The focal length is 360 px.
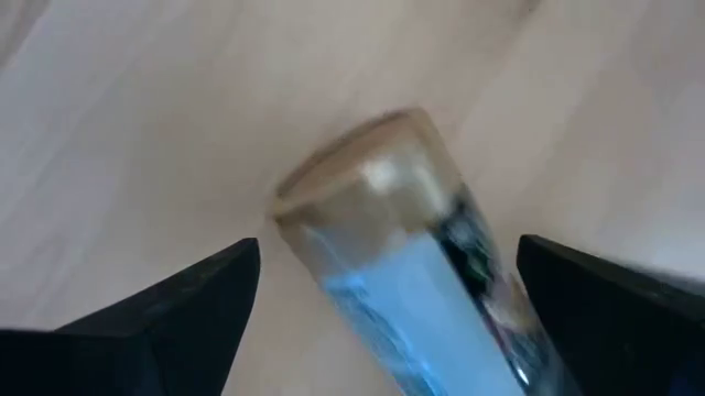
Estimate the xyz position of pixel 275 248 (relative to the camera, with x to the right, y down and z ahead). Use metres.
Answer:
(-0.030, 0.021, 0.142)

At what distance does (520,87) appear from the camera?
158 mm

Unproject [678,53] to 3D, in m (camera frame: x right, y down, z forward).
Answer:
(0.164, -0.071, 0.177)

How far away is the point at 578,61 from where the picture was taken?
16.3 centimetres

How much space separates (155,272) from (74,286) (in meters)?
0.03

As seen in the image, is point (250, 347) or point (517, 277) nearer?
point (250, 347)

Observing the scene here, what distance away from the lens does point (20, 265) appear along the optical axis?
120mm

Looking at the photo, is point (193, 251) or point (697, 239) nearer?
point (193, 251)

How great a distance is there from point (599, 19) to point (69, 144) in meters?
0.22

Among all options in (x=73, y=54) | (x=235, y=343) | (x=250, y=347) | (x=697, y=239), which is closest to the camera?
(x=235, y=343)

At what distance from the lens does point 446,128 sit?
0.15 metres

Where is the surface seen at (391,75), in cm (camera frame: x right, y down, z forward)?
(1.6, -4.8, 14.2)

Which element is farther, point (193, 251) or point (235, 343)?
point (193, 251)

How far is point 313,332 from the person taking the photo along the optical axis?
15.3 centimetres

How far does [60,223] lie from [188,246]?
4.2 cm

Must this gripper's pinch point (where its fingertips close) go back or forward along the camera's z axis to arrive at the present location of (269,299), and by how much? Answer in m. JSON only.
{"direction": "forward", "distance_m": 0.036}

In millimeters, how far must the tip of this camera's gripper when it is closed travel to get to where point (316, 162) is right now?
50

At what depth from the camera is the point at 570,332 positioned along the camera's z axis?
0.09m

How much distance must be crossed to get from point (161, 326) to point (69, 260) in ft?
0.30

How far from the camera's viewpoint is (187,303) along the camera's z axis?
0.224 feet

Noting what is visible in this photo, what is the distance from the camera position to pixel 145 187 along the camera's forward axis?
0.413 feet

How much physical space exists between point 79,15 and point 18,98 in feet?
0.11

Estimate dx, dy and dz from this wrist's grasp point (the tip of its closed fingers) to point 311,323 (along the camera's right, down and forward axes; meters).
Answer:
(-0.028, 0.037, 0.043)

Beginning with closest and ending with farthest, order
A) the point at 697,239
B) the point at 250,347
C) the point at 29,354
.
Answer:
the point at 29,354 → the point at 250,347 → the point at 697,239

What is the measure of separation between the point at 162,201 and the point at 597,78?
198mm

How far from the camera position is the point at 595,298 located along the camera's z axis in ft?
0.25

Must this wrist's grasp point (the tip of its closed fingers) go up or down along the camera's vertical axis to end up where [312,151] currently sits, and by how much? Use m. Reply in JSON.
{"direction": "up", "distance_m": 0.036}
